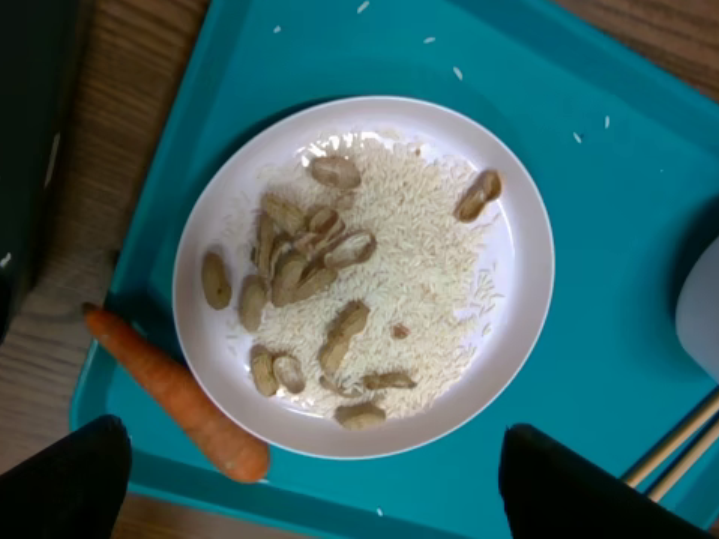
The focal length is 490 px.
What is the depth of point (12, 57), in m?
0.20
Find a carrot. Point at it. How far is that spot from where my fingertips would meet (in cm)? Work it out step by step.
Where the fingertips would meet: at (311, 442), depth ≈ 9.5 cm
Carrot: at (236, 451), depth ≈ 24.5 cm
Ahead = object depth - fingertip depth = 24.5 - 9.5 = 15.0 cm
Right of the fingertips ≈ -3.9 cm
Down from the fingertips ≈ 5.7 cm
Straight-line distance = √(ahead² + right² + down²) = √(15.0² + (-3.9)² + 5.7²) = 16.5 cm
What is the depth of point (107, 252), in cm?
23.5
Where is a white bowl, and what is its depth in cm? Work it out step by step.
Pixel: (306, 434)
Edges: (174, 277), (553, 277)
Span in pixels = 553 - 174 = 379 px
Real span ≈ 18.4 cm
Depth = focal length · real span / span in pixels = 490 · 18.4 / 379 = 23.8 cm
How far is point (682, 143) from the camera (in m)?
0.25
